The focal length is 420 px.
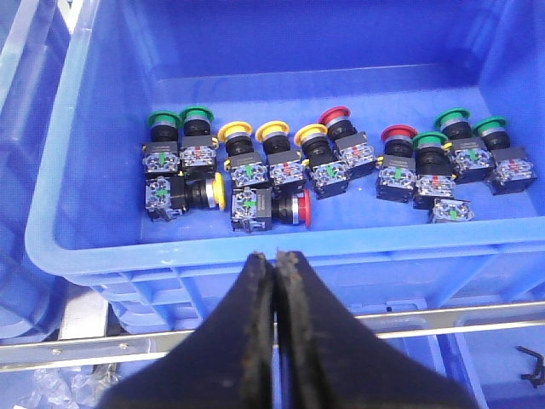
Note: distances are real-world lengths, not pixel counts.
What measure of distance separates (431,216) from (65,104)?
1.082 feet

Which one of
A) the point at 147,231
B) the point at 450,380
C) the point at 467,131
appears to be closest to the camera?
the point at 450,380

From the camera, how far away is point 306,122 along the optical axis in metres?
0.49

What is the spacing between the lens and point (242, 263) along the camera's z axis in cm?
27.3

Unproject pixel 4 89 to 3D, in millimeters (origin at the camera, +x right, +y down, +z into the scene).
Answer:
(-193, -69, 302)

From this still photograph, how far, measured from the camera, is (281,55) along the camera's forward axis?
50.7 cm

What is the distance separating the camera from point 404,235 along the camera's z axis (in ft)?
0.79

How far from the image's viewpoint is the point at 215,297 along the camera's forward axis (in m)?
0.32

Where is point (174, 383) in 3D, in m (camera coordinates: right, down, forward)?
(-0.014, 0.028, 0.060)

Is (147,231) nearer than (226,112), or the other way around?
(147,231)

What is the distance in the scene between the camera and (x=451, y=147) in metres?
0.43

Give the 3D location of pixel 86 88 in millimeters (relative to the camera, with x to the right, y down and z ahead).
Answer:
(-139, -72, 312)

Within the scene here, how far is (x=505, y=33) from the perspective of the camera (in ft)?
1.49

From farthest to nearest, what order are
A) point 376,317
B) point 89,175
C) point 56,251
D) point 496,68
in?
point 496,68 → point 376,317 → point 89,175 → point 56,251

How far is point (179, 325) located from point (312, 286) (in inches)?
11.24

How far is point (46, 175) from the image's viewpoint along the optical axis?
260 mm

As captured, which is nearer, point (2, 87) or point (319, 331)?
point (319, 331)

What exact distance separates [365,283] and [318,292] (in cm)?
22.8

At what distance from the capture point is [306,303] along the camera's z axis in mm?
89

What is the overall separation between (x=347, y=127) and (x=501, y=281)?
0.21 m

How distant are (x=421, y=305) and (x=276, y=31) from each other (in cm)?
32.5

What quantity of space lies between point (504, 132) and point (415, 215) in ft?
0.43

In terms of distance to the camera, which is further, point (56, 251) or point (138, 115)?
point (138, 115)
